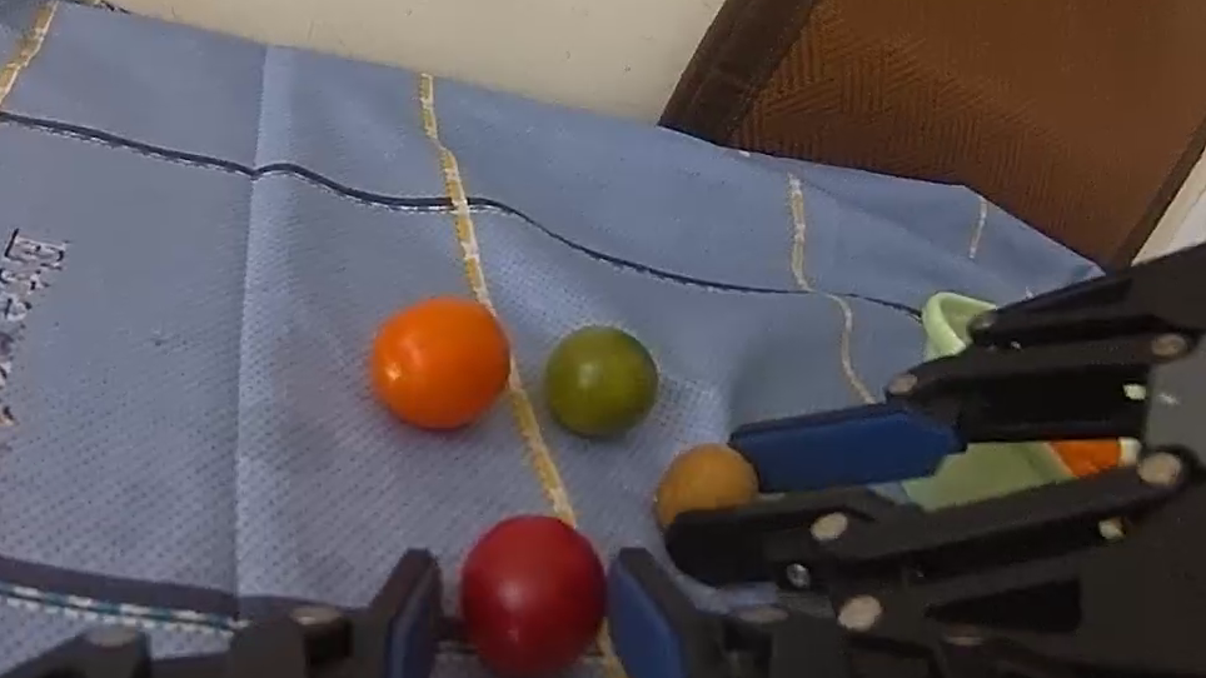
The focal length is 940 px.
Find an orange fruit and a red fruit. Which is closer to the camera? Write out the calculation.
Orange fruit: at (442, 350), depth ≈ 20.0 cm
Red fruit: at (532, 577), depth ≈ 14.7 cm
Comparison: 14.7 < 20.0
Closer to the camera: red fruit
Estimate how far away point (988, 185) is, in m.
0.468
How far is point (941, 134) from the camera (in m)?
0.437
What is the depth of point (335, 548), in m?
0.170
